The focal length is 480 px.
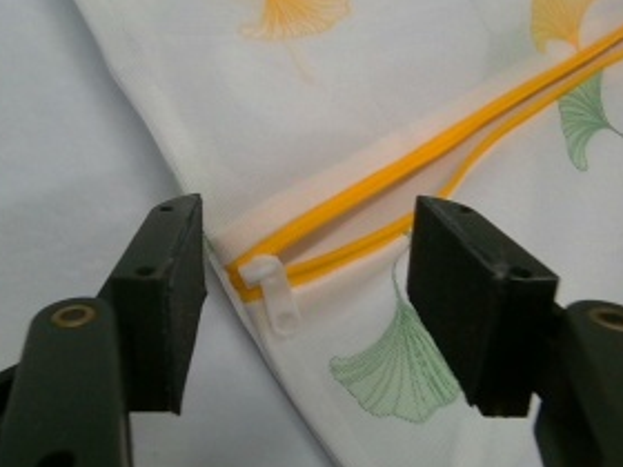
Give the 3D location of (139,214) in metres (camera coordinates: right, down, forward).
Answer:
(-0.052, -0.006, 0.139)

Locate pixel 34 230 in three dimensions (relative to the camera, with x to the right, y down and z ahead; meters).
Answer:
(-0.078, -0.001, 0.128)

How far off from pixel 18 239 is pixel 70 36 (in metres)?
0.066

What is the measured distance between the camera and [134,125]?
0.145 meters

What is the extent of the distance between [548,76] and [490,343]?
0.584 feet

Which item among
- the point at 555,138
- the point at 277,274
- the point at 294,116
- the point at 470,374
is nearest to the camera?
the point at 470,374

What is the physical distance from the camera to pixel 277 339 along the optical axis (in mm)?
134

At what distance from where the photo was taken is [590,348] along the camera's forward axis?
6.8 centimetres

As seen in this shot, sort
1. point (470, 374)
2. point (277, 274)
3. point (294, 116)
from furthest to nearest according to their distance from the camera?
point (294, 116) → point (277, 274) → point (470, 374)

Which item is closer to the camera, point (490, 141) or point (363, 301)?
point (363, 301)

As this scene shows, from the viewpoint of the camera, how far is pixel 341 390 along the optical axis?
0.143 metres

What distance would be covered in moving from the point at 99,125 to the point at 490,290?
0.119 m

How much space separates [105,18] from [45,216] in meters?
0.066

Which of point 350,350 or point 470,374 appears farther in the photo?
point 350,350

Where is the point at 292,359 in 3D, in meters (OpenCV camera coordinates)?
(-0.006, 0.035, 0.136)

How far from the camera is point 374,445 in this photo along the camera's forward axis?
15.0cm

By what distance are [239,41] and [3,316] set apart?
0.113 meters

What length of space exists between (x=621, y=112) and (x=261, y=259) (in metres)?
0.194

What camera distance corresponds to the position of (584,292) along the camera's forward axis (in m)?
0.198

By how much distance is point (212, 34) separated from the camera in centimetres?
15.9

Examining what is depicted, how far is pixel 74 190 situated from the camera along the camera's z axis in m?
0.134

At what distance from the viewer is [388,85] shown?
183 millimetres

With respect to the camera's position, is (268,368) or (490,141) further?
(490,141)
